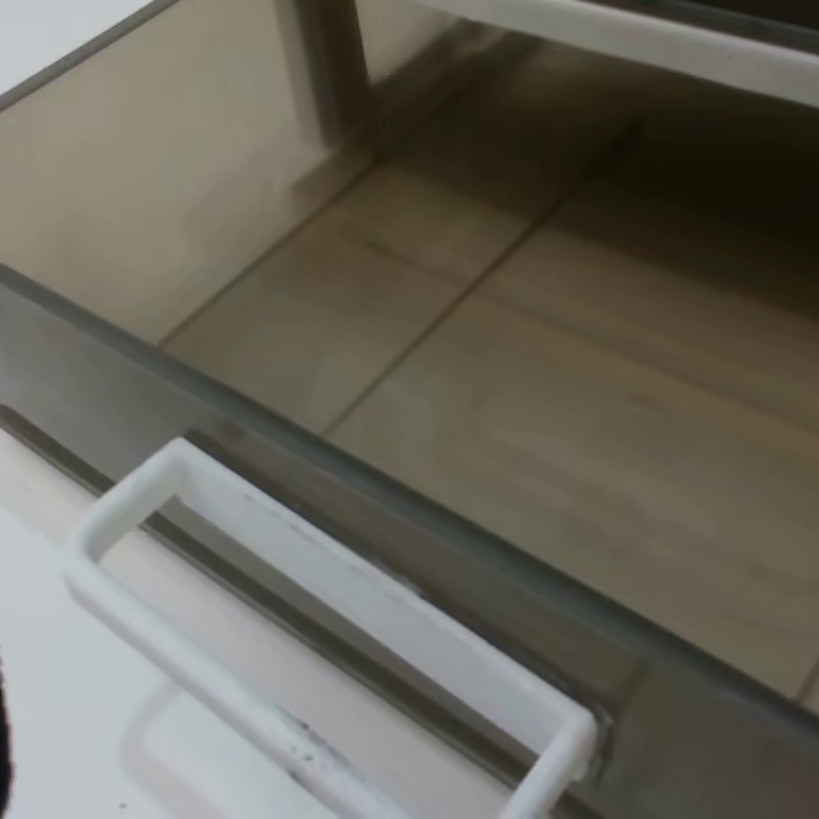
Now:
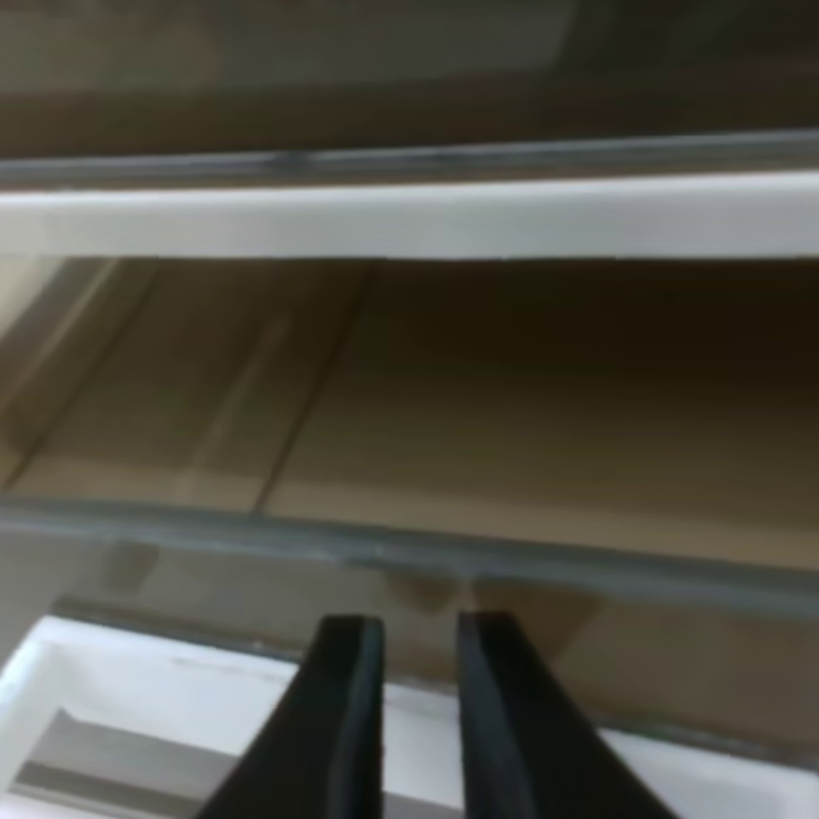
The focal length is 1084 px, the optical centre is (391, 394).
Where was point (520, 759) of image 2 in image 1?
on the gripper
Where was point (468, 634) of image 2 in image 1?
on the gripper
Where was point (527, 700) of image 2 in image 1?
on the gripper
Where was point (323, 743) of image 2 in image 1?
on the gripper
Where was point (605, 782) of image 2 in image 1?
on the gripper
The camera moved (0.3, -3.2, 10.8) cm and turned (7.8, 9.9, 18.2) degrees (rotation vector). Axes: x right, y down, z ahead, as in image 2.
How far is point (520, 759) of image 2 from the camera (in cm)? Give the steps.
Same point in image 1: it moves with the camera, so can't triangulate
Depth: about 8.7 cm
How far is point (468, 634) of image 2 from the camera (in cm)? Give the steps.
Same point in image 1: it moves with the camera, so can't triangulate
Depth: about 11.1 cm
